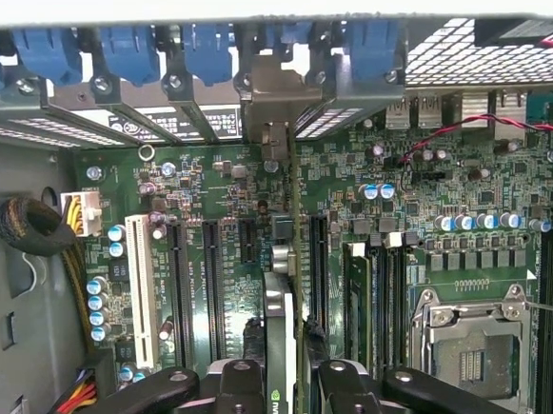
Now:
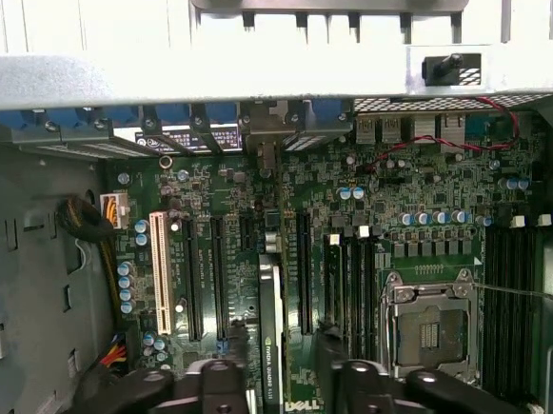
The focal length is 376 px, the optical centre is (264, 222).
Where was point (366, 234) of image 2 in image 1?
[398, 243]
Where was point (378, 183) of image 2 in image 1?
[410, 179]
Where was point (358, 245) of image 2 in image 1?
[387, 256]
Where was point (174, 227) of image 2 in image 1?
[157, 234]
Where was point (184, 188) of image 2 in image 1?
[169, 186]
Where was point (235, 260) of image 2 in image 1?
[234, 274]
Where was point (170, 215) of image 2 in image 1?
[152, 219]
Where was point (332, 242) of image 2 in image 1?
[356, 253]
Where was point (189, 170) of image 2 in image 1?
[176, 163]
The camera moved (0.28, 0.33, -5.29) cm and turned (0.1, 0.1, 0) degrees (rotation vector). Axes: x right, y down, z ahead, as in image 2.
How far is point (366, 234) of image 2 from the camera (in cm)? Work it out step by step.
In image 1: (398, 243)
Lens distortion: small
Without the rotation = (398, 243) rotated by (-0.1, -0.1, 0) degrees = (397, 244)
Disparity in x = 397 - 366 = 31 px
Pixels from centre = 397 - 264 = 133 px
Depth = (focal length * move right - pixels from centre * move ahead) / disparity = (376 * 0.28 - 133 * (-5.29)) / 31 = (105.28 - (-703.57)) / 31 = 808.85 / 31 = 26.1 cm
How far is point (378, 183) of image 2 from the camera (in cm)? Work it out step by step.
In image 1: (410, 179)
Lens distortion: small
Without the rotation = (410, 179) rotated by (-0.1, -0.1, 0) degrees = (409, 180)
Disparity in x = 409 - 378 = 31 px
Pixels from centre = 409 - 264 = 145 px
Depth = (focal length * move right - pixels from centre * move ahead) / disparity = (376 * 0.28 - 145 * (-5.29)) / 31 = (105.28 - (-767.05)) / 31 = 872.33 / 31 = 28.1 cm
